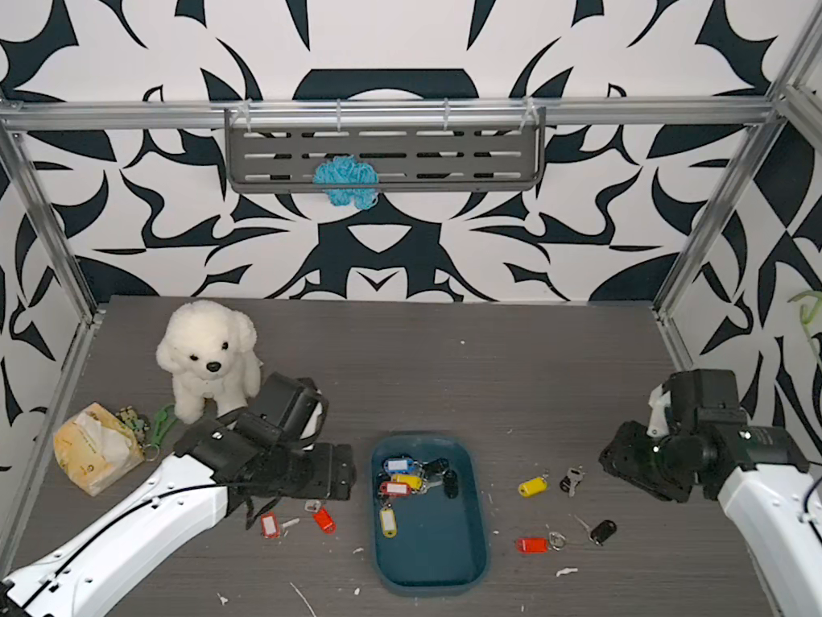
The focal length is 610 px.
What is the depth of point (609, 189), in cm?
108.3
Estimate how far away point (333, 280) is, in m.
1.22
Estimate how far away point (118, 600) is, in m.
0.49
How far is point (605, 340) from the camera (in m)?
1.20
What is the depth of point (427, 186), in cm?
97.2
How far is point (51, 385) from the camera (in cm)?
115.8
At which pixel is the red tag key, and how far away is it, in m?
(556, 542), 0.916 m
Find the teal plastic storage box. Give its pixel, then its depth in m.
(444, 547), 0.900 m
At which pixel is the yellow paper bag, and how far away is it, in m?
(96, 447), 0.959 m
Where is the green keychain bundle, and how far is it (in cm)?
(149, 434), 102.7 cm
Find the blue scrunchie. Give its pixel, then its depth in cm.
(340, 169), 92.0 cm
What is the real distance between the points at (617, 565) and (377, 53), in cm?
83.5
